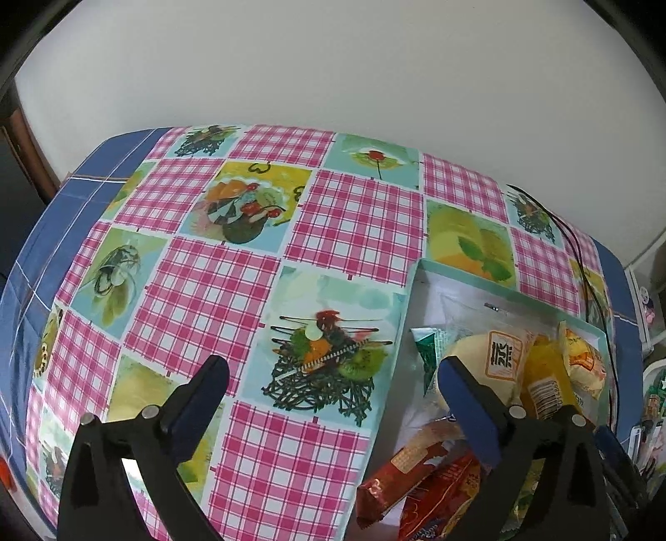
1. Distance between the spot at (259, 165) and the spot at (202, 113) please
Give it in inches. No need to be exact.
8
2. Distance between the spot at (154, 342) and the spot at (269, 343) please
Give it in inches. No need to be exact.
4
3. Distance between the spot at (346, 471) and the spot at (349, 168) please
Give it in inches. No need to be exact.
12
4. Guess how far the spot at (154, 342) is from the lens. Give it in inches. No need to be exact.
7
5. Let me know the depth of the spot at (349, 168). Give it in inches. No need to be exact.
11
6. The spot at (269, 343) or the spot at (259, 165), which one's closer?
spot at (269, 343)
